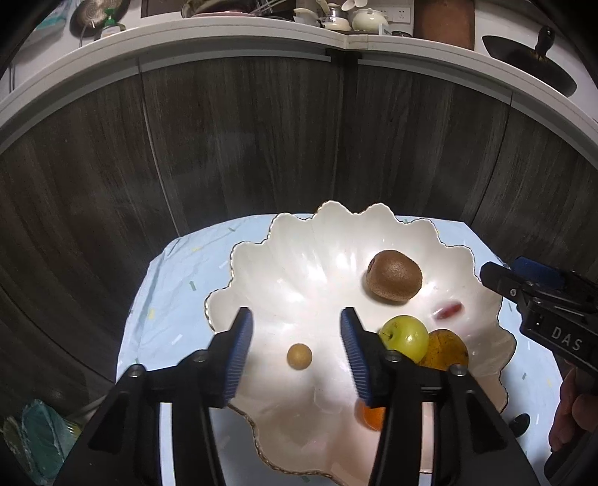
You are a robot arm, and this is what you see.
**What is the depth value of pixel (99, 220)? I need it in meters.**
roughly 0.262 meters

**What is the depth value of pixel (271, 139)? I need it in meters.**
roughly 0.417 meters

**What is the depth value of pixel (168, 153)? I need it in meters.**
roughly 0.296 meters

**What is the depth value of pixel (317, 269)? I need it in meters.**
roughly 0.259 meters

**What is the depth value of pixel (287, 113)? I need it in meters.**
roughly 0.402 meters

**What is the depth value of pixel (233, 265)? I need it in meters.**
roughly 0.199 meters

